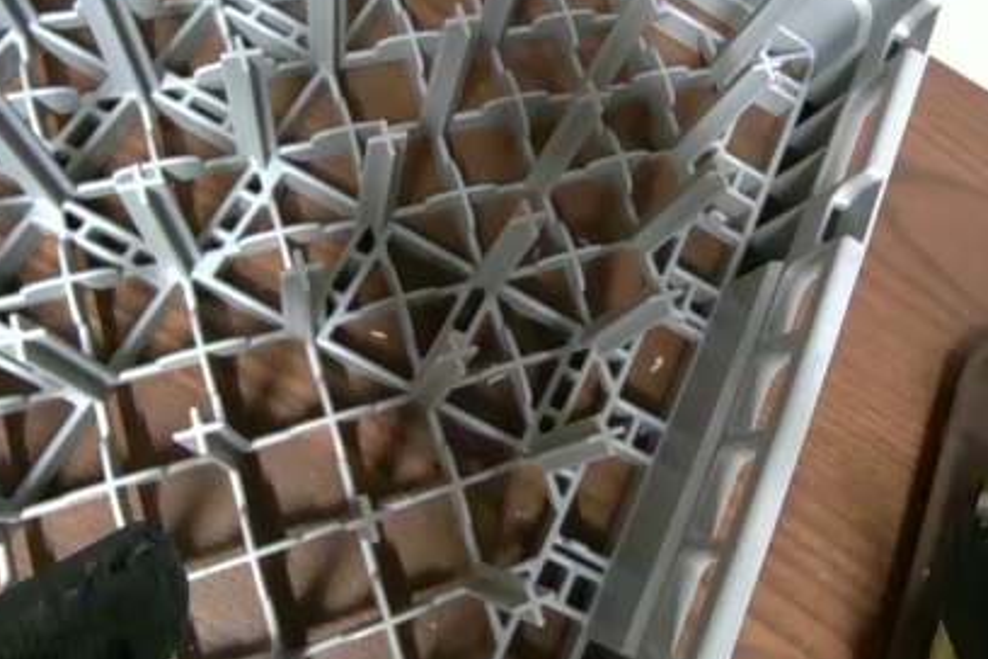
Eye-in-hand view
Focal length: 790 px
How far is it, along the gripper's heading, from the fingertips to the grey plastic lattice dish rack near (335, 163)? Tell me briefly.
25.0 centimeters in the pointing direction.
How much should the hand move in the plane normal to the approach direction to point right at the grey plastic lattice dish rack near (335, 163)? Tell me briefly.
It's 9.0 centimeters left and 2.9 centimeters down.
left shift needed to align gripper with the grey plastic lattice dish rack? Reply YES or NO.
YES.
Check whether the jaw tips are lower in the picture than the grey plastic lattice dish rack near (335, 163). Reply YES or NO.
YES.
